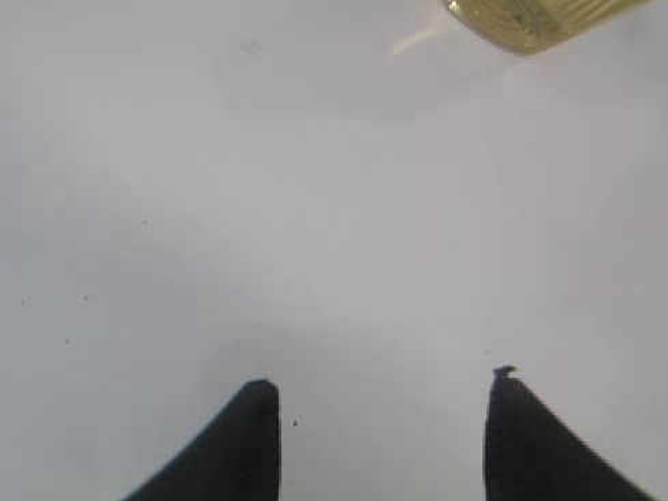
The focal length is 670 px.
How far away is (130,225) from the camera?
0.833ft

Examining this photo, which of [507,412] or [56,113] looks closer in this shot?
[507,412]

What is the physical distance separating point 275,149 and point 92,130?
66 mm

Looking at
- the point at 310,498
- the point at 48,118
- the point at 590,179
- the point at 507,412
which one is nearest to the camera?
the point at 507,412

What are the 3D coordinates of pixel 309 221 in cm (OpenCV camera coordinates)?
(-1.0, -1.1, 26.8)

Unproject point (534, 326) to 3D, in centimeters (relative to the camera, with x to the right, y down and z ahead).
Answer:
(8.8, 3.4, 29.1)

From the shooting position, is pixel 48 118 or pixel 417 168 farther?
pixel 417 168

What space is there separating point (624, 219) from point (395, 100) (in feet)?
0.393

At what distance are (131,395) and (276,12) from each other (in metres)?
0.155

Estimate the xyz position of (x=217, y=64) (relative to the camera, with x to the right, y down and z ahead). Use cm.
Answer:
(-4.4, -7.1, 25.9)

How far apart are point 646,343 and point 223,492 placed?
0.892 ft

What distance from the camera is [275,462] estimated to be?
114mm

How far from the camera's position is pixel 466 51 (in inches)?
11.06

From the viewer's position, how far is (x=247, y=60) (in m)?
0.262

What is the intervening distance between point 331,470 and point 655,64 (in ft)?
0.754

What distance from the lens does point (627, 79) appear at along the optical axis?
29.9 centimetres

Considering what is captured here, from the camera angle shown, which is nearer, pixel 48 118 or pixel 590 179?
pixel 48 118

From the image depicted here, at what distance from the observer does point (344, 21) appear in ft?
0.884

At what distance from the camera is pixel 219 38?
0.850 feet

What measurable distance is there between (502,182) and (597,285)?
0.066 meters

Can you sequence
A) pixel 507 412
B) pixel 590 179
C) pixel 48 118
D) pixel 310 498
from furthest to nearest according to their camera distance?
pixel 590 179 > pixel 310 498 > pixel 48 118 > pixel 507 412

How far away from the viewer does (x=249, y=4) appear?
0.857 ft

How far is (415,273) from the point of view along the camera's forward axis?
0.914 ft
